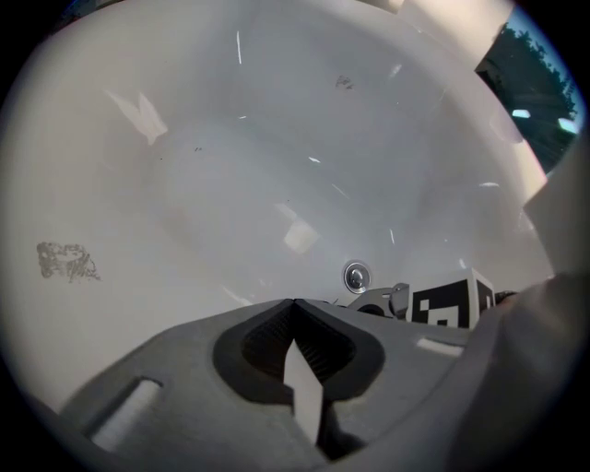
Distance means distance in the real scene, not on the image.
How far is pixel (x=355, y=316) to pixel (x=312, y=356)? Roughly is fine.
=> 0.04 m
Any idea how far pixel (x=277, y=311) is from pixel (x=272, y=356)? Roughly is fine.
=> 0.03 m
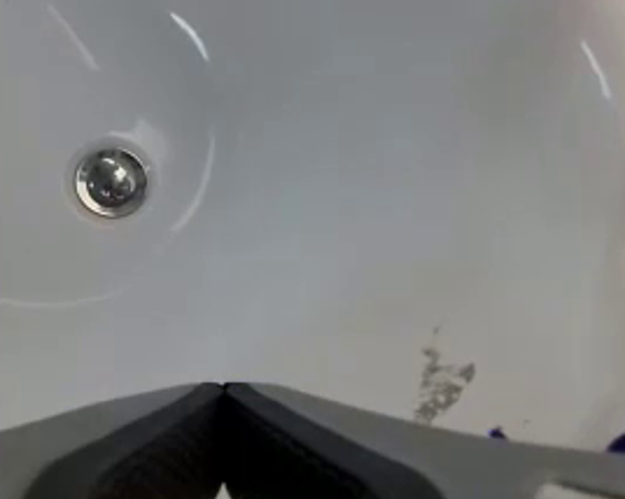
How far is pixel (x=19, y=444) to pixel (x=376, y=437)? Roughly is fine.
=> 0.08 m
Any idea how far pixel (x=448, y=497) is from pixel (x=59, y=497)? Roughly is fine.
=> 0.06 m
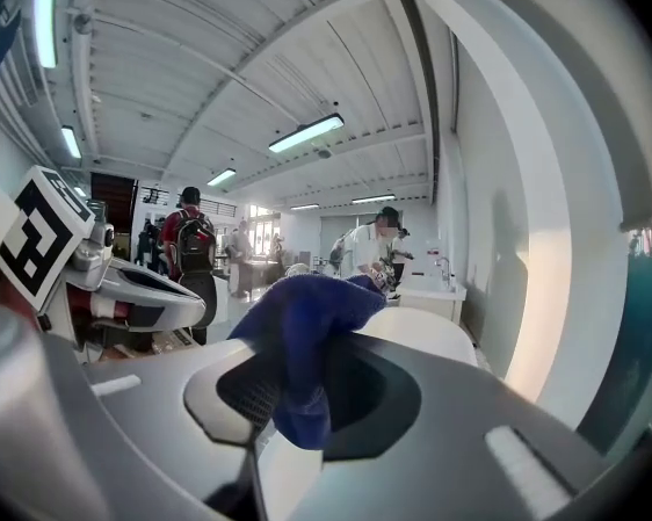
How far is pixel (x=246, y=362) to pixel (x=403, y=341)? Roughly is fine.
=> 1.10 m
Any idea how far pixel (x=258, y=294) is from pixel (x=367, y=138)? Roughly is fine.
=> 3.46 m
